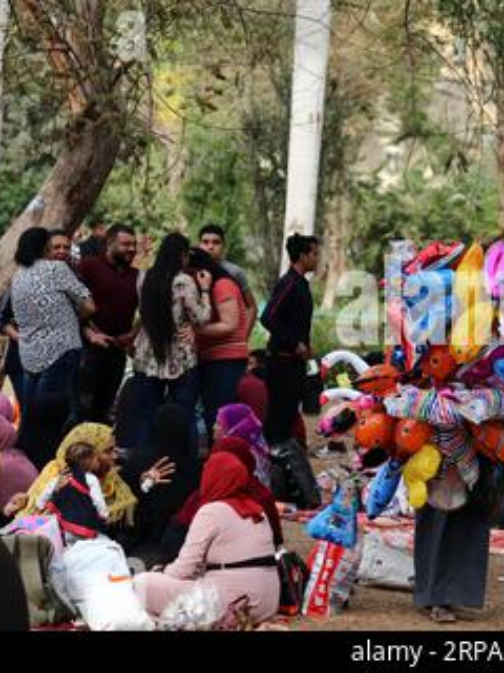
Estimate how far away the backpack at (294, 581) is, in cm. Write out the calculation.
Edges: (290, 549), (295, 614)
Actual size ≈ 31.6 cm
Size in the image = sqrt((295 - 290)^2 + (614 - 549)^2) = 65 px
Focal length ≈ 2080 px
Distance from the camera = focal length * actual size / size in the image = 2080 * 31.6 / 65 = 1011.2 cm
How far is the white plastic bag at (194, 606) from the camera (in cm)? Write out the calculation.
Edges: (158, 616), (223, 616)
Actual size ≈ 29.5 cm
Size in the image = 223 - 158 = 65 px
Distance from the camera = focal length * actual size / size in the image = 2080 * 29.5 / 65 = 944.0 cm
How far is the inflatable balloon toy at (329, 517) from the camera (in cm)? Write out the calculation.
Edges: (340, 484), (341, 546)
Actual size ≈ 30.9 cm
Size in the image = sqrt((341 - 340)^2 + (546 - 484)^2) = 62 px
Distance from the camera = focal length * actual size / size in the image = 2080 * 30.9 / 62 = 1036.6 cm
